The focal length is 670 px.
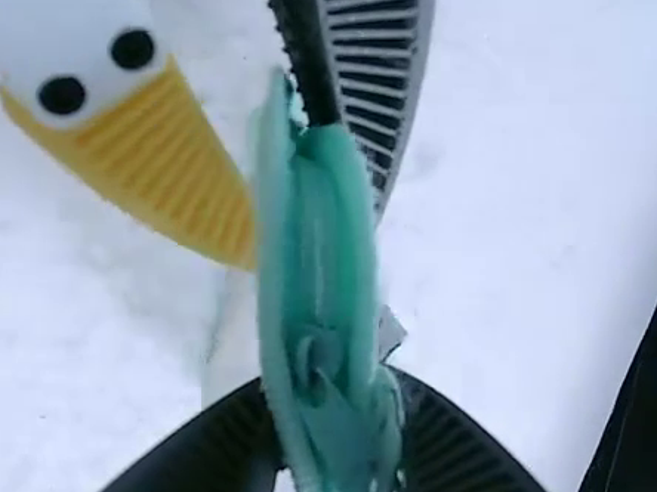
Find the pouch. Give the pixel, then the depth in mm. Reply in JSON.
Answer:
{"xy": [308, 254], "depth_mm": 127}

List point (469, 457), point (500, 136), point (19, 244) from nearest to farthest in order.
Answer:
1. point (469, 457)
2. point (19, 244)
3. point (500, 136)

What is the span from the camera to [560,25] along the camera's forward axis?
37.7cm

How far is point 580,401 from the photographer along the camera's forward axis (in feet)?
1.581

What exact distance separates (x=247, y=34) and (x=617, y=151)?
0.263 meters

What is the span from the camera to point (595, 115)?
41.1 centimetres

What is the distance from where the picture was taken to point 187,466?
10.2 cm

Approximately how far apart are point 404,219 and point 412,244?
0.016m

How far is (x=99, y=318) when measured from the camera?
29.4 cm

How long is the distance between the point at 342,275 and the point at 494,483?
0.047 meters

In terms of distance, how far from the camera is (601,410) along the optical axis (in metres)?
0.496

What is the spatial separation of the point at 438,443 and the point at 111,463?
25.2 cm

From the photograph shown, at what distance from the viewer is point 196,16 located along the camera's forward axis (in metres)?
0.282

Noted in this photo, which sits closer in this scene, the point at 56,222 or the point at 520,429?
the point at 56,222

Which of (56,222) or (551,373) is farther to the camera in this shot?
(551,373)

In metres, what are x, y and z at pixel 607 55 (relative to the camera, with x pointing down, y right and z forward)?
(-0.115, 0.168, 0.401)

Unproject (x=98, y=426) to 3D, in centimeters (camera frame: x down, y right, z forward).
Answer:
(8.3, -10.6, 31.1)

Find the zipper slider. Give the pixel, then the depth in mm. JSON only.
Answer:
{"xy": [351, 424], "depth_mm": 123}

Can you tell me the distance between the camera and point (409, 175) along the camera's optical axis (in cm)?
35.4
